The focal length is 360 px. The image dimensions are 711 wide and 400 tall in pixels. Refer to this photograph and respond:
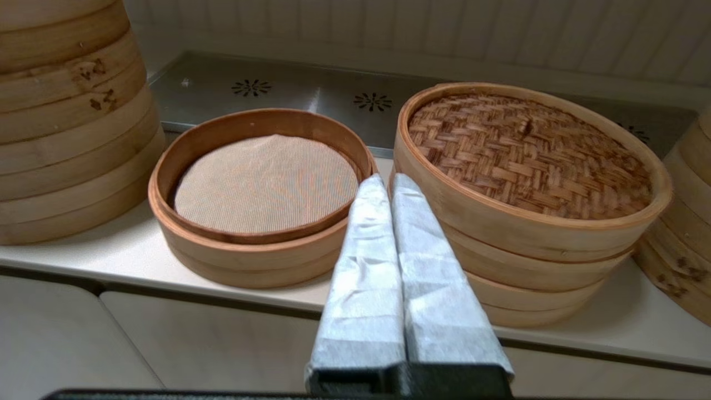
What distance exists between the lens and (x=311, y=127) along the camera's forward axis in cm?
56.1

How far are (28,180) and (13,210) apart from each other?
0.144 ft

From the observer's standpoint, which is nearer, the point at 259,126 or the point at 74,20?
the point at 74,20

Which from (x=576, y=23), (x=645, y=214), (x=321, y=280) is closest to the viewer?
(x=645, y=214)

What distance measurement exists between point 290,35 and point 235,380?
0.82 m

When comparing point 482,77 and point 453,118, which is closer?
point 453,118

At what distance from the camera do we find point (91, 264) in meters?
0.42

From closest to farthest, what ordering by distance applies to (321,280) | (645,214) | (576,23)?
1. (645,214)
2. (321,280)
3. (576,23)

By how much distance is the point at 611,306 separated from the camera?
40.9 centimetres

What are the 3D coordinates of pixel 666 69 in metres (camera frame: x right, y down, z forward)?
(0.772, -0.331, 0.883)

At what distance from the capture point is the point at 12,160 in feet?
1.17

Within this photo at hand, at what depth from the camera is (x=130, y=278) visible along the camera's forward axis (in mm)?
408

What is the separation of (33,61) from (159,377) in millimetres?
468

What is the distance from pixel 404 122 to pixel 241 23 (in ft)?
2.48

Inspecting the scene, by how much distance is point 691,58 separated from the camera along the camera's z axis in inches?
33.65

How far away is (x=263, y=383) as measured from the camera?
0.53 metres

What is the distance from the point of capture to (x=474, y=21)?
2.835 feet

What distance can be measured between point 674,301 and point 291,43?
932mm

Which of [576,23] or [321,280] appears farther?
[576,23]

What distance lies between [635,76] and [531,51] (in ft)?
0.91

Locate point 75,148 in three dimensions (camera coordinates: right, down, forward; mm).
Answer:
(-310, -59, 389)

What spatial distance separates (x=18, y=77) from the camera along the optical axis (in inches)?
12.79

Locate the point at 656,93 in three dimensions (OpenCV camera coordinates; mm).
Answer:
(756, -273, 891)
